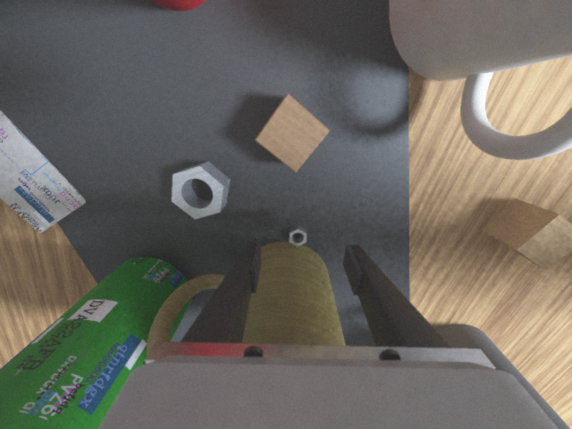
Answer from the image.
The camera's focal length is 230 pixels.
Q1. Tell me the distance between the card near (x=32, y=180) and the cube near (x=291, y=133). Use a full sentence.
A1. The distance separating the card near (x=32, y=180) and the cube near (x=291, y=133) is roughly 0.190m.

Q2. Tell me the distance between the can near (x=88, y=350) and the nut near (x=298, y=240). Use a full sentence.
A2. The distance separating the can near (x=88, y=350) and the nut near (x=298, y=240) is roughly 0.132m.

Q3. Tell me the distance between pixel (x=322, y=288) and pixel (x=141, y=172). Use a full sentence.
A3. The distance separating pixel (x=322, y=288) and pixel (x=141, y=172) is roughly 0.146m.

Q4. Tell me the distance between pixel (x=325, y=149) and pixel (x=545, y=119). Use a full sentence.
A4. The distance separating pixel (x=325, y=149) and pixel (x=545, y=119) is roughly 0.137m.

Q5. Tell me the distance between pixel (x=16, y=178) and pixel (x=250, y=66). Use a full sentence.
A5. The distance separating pixel (x=16, y=178) and pixel (x=250, y=66) is roughly 0.184m.

Q6. If I'm looking through this camera, how far away is the card near (x=32, y=180)? Use a full sentence.
A6. The camera depth at the card near (x=32, y=180) is 0.164m.

Q7. How far off is the nut near (x=298, y=240) from whoever took this picture? Use a full sentence.
A7. The nut near (x=298, y=240) has a depth from the camera of 0.176m.

